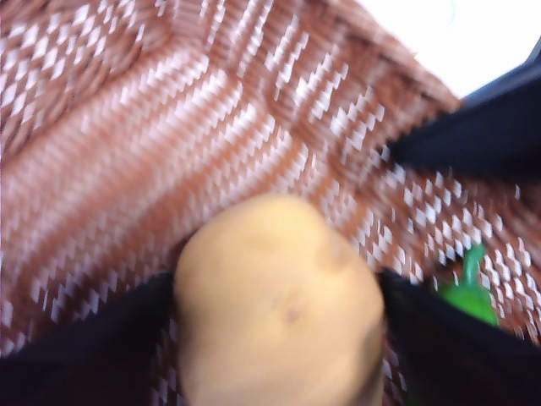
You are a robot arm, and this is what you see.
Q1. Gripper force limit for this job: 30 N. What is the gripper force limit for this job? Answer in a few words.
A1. 30 N

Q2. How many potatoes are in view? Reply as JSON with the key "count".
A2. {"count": 1}

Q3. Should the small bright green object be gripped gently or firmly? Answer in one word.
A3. Gently

Q4. The point at (161, 347) is how far from the camera? Answer in cm. Use a full sentence.
A4. From the lens, the point at (161, 347) is about 13.5 cm away.

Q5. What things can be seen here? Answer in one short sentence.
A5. A potato, a bright green object with a stem, a brown woven basket and dark gripper parts are in view.

Q6. which one closer to camera, the potato at pixel (279, 305) or the point at (73, 230)? Use a full sentence.
A6. Of the point at (73, 230) and the potato at pixel (279, 305), the one nearer the lens is the potato at pixel (279, 305).

